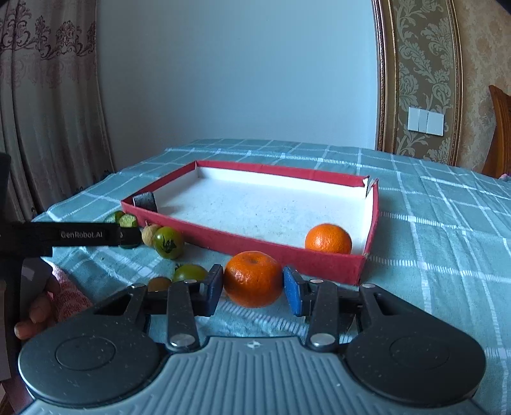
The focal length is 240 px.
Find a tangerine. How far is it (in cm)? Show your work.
Pixel: (328, 239)
Edges: (306, 234), (352, 242)
Size in pixels = sqrt((352 - 306)^2 + (242 - 234)^2) = 47 px
Actual size ≈ 4.2 cm
Distance from the camera = focal length * actual size / size in pixels = 240 * 4.2 / 47 = 21.4 cm
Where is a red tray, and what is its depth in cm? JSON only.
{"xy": [287, 252], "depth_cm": 20.4}
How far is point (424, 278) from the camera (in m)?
0.18
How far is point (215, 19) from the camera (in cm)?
71.6
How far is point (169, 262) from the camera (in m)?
0.24
